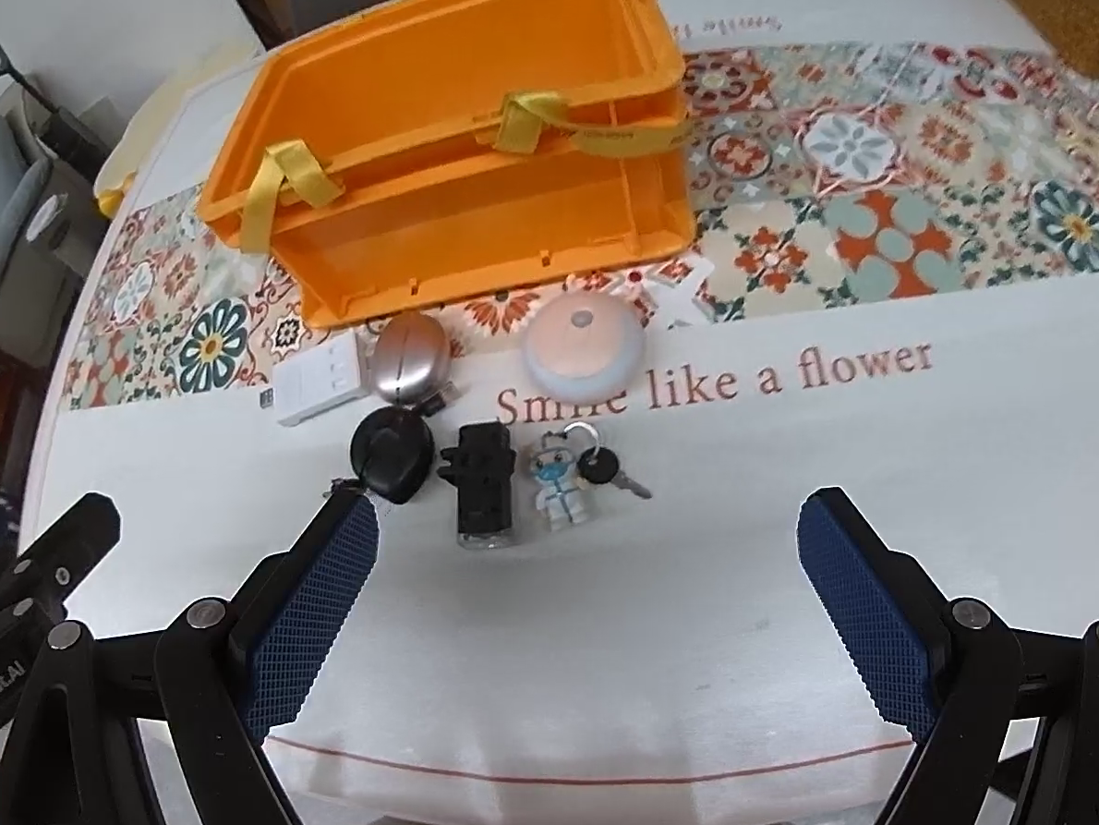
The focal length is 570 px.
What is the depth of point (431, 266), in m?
0.376
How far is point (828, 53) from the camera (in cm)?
46.4
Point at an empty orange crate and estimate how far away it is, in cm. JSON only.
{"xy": [468, 147], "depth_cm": 27.9}
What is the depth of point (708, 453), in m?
0.312
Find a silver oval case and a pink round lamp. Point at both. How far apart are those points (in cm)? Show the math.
Silver oval case: pixel (410, 359), depth: about 34.5 cm
Pink round lamp: pixel (585, 350), depth: about 32.1 cm
Gap across the image: about 11.0 cm
Depth gap = 34.5 - 32.1 = 2.4 cm
Distance = sqrt(gap across the image^2 + depth gap^2) = sqrt(11.0^2 + 2.4^2) = 11.3 cm
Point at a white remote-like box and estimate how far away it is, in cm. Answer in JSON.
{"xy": [320, 387], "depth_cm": 36.3}
